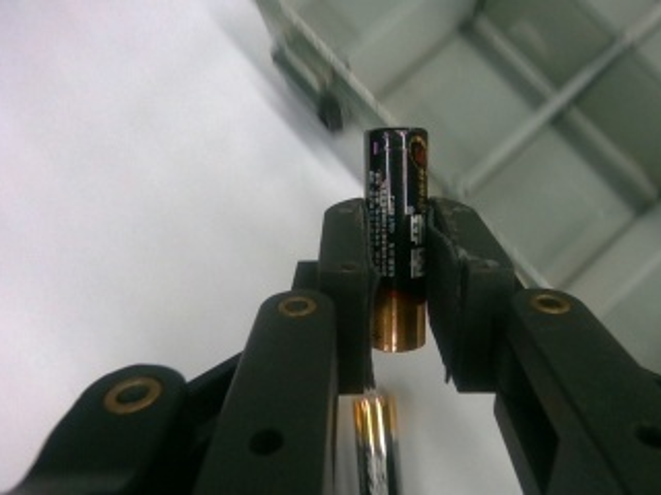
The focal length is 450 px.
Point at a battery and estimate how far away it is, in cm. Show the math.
Location: (395, 178)
Edges: (396, 128), (396, 351)
Size in pixels = 351 - 128 = 223 px
Real size ~ 4.6 cm
Distance from the camera = focal length * real size / size in pixels = 450 * 4.6 / 223 = 9.3 cm
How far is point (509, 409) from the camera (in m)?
0.074
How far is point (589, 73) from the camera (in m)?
0.124
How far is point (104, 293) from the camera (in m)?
0.160
